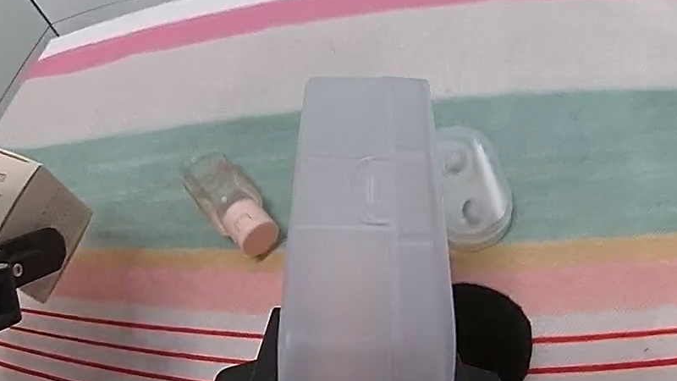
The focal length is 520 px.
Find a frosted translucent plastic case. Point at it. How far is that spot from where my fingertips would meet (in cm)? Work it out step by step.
Where the fingertips would meet: pixel (356, 336), depth ≈ 12.9 cm
Frosted translucent plastic case: pixel (366, 277), depth ≈ 7.8 cm
Forward = object depth − fingertip depth = 7.8 − 12.9 = -5.1 cm
Right of the fingertips ≈ 0.1 cm
Down from the fingertips ≈ -2.4 cm
Straight-line distance = √(forward² + right² + down²) = √((-5.1)² + 0.1² + (-2.4)²) = 5.6 cm
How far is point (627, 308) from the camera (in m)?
0.19
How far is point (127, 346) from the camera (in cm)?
24.6
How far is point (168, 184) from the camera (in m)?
0.30
